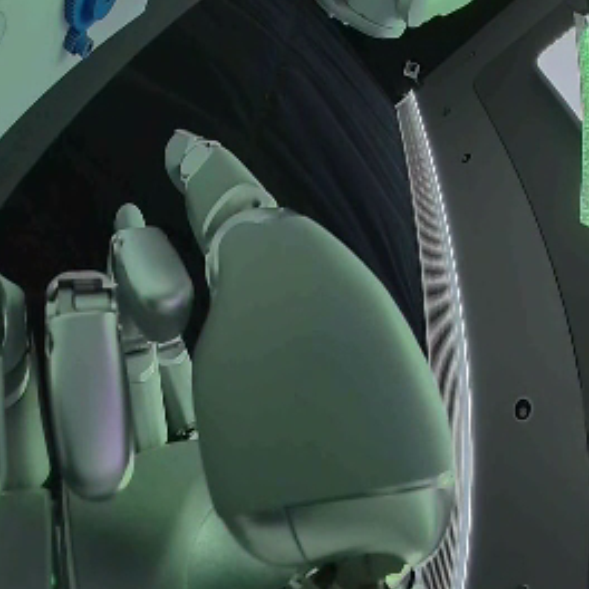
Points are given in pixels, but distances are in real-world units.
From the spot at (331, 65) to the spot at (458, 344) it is 163.5 cm.
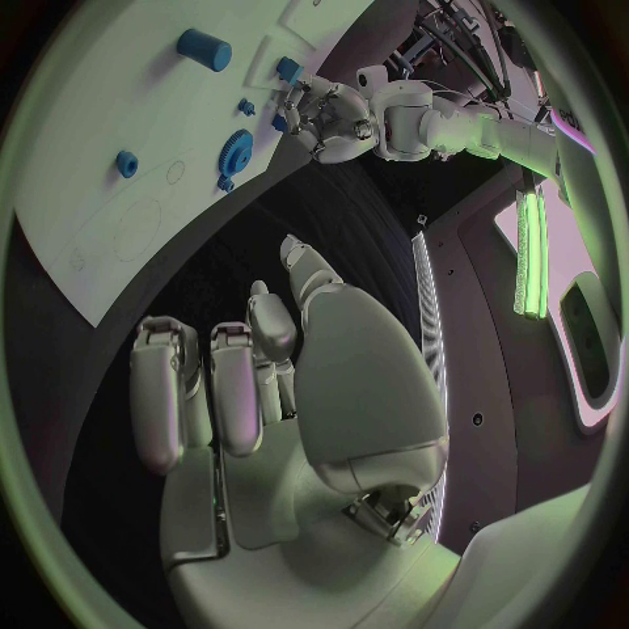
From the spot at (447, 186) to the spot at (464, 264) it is 137.9 cm.
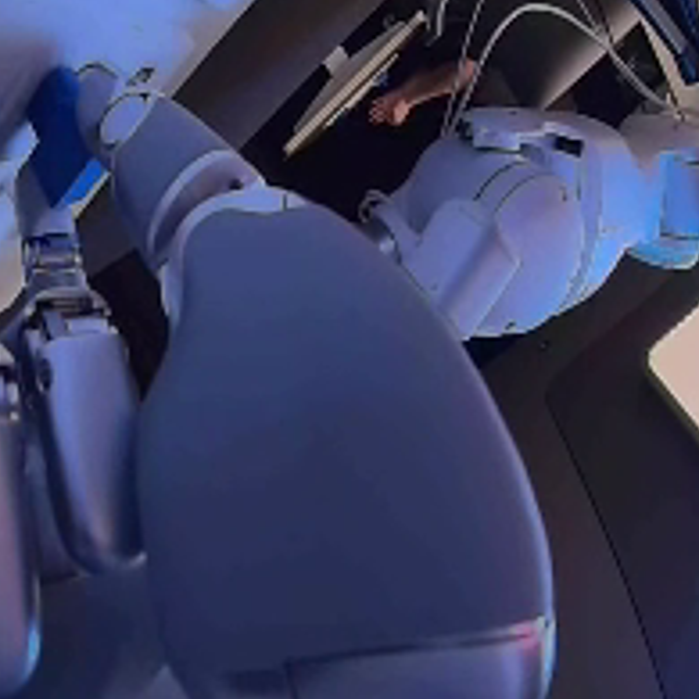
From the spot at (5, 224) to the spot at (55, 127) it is 10.1 cm.
